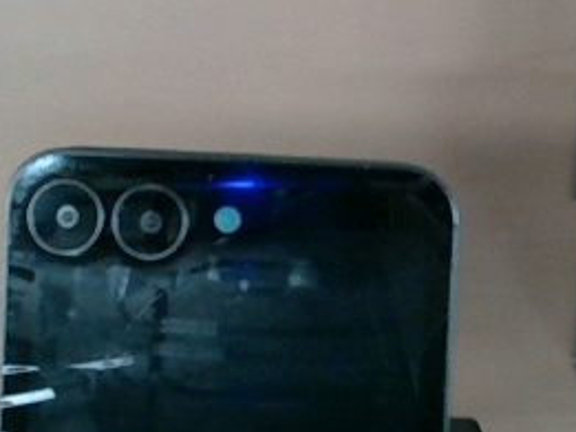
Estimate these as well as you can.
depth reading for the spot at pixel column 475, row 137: 46 centimetres
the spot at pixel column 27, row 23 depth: 41 centimetres
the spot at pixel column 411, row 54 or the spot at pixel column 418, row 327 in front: the spot at pixel column 418, row 327
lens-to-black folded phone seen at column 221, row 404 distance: 14 centimetres
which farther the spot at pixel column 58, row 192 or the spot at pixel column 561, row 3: the spot at pixel column 561, row 3
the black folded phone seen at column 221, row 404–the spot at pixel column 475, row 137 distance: 34 centimetres
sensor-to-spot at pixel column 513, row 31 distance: 44 centimetres
